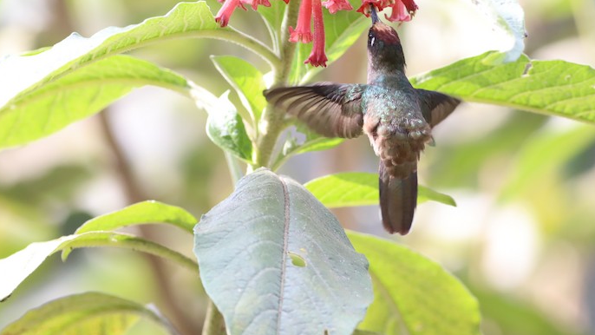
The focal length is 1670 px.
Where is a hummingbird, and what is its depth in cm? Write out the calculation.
Position in the image: (375, 119)
Opposite edges: (371, 6), (413, 219)
Size in pixels = √((413 − 371)² + (219 − 6)²) = 217 px
True size ≈ 8.7 cm
Distance = focal length × true size / size in pixels = 1670 × 8.7 / 217 = 67.0 cm
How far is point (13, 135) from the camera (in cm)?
73.0
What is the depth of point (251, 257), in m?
0.57
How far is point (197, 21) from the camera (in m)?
0.63
